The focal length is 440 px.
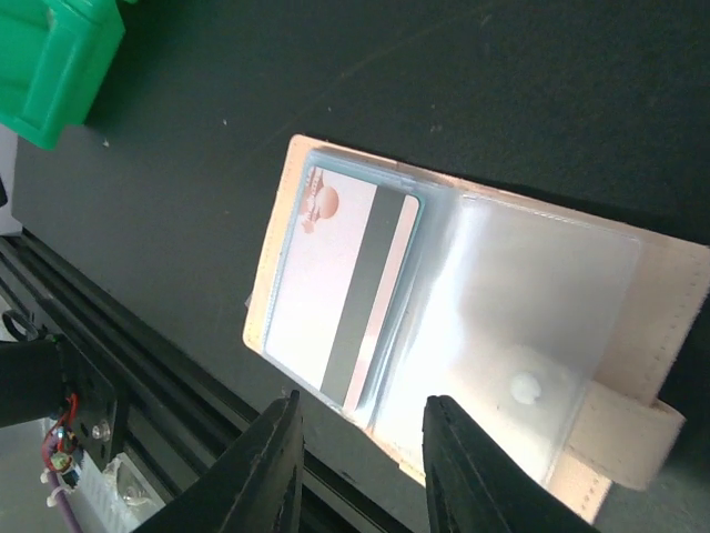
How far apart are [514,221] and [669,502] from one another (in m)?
0.085

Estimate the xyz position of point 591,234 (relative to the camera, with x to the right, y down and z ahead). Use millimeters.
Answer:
(66, -9, 119)

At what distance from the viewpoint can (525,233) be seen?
12.9 cm

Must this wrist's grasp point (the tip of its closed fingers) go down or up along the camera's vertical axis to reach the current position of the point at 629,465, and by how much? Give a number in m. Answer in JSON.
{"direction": "down", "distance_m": 0.018}

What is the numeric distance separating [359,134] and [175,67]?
0.536 ft

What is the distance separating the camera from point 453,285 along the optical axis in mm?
143

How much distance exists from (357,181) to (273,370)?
0.340ft

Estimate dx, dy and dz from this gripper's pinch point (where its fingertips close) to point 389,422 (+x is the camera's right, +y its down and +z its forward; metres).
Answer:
(0.012, 0.024, 0.065)

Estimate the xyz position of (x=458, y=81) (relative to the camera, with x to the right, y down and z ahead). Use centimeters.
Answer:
(3.8, -6.5, 15.1)

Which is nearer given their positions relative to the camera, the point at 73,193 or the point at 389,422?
the point at 389,422

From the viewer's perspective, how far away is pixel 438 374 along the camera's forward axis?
0.480 ft

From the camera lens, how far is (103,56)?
1.015 feet

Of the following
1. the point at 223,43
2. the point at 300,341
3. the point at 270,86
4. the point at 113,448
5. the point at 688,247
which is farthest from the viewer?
the point at 113,448

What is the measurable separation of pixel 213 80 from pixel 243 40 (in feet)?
0.100

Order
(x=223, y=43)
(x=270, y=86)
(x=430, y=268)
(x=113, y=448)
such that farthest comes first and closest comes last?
(x=113, y=448), (x=223, y=43), (x=270, y=86), (x=430, y=268)

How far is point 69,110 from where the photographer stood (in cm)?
32.8

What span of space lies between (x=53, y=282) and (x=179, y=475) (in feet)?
0.898

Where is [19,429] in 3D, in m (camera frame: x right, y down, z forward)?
(-0.360, 0.175, 0.467)

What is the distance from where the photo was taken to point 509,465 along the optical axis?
62 millimetres

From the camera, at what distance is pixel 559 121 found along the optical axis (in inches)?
5.11

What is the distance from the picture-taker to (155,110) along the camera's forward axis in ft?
0.943

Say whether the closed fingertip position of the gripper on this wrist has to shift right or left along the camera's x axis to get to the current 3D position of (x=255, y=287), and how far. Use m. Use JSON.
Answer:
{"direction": "left", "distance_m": 0.049}

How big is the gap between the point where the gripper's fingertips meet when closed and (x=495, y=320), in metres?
0.060

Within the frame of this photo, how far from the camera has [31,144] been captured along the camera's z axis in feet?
1.507

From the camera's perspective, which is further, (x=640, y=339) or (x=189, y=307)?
(x=189, y=307)

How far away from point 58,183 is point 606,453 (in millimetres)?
470

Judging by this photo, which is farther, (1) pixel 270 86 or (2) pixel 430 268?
(1) pixel 270 86
